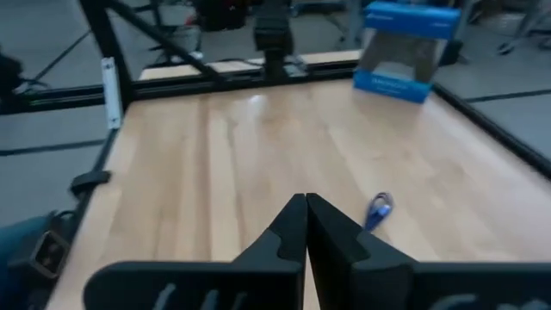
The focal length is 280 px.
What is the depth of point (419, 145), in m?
0.513
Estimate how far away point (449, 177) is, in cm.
45.1
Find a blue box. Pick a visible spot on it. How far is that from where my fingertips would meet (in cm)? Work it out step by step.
Where the fingertips would meet: at (303, 204), depth ≈ 10.9 cm
Blue box: at (410, 30), depth ≈ 55.4 cm
Ahead = object depth - fingertip depth = 55.4 - 10.9 = 44.5 cm
Right of the fingertips ≈ 25.7 cm
Down from the fingertips ≈ -26.9 cm
Straight-line distance = √(ahead² + right² + down²) = √(44.5² + 25.7² + (-26.9)²) = 58.0 cm
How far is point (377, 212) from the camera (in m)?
0.389
